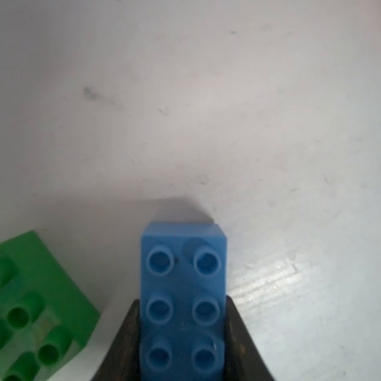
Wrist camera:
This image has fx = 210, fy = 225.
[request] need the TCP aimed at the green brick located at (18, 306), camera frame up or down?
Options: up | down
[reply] up
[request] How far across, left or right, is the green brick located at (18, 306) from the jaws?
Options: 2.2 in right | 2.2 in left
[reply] 2.2 in left
